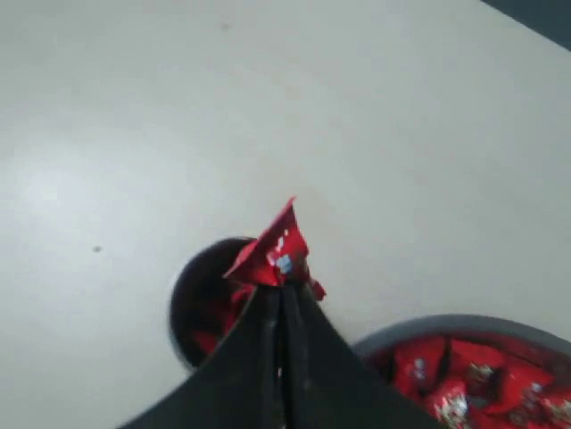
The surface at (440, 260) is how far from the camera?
Somewhere near 29.3 cm.
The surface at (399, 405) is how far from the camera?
Somewhere near 6.5 cm.
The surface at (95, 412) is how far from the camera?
Somewhere near 24.5 cm.
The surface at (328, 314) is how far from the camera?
Somewhere near 27.4 cm.
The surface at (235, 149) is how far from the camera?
Somewhere near 33.1 cm.
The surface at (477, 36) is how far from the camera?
Somewhere near 39.2 cm.
